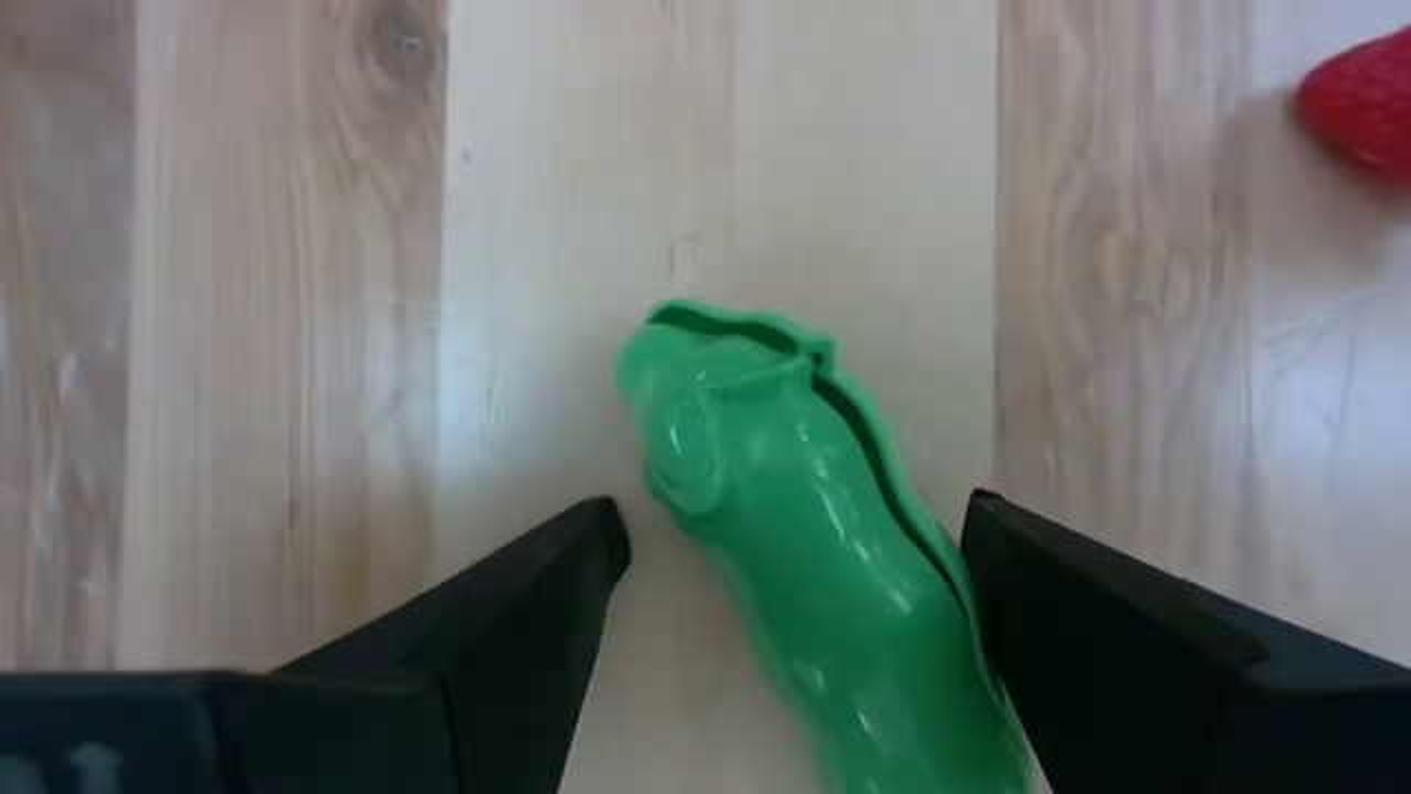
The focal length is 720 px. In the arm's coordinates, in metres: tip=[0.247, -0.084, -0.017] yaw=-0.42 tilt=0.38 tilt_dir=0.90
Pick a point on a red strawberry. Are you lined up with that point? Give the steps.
Red strawberry: at (1354, 91)
Going straight down, the gripper lands at: (778, 530)
Error right in the image ≈ 0.083 m
Error up in the image ≈ 0.064 m
Image right, in the arm's axes = (cos(yaw), sin(yaw)) = (cos(-0.42), sin(-0.42)) = (0.913, -0.408)
Image up, in the arm's axes = (-sin(yaw), cos(yaw)) = (0.408, 0.913)
Move = error right × image right + error up × image up = 0.083 × (0.913, -0.408) + 0.064 × (0.408, 0.913) = (0.102, 0.025) m
New position = tip + move = (0.247, -0.084) + (0.102, 0.025) = (0.349, -0.059) m
Distance to move = √(0.102² + 0.025²) = 0.105 m
Lined up (within 0.02 m)? 0.105 ≥ 0.02, so no
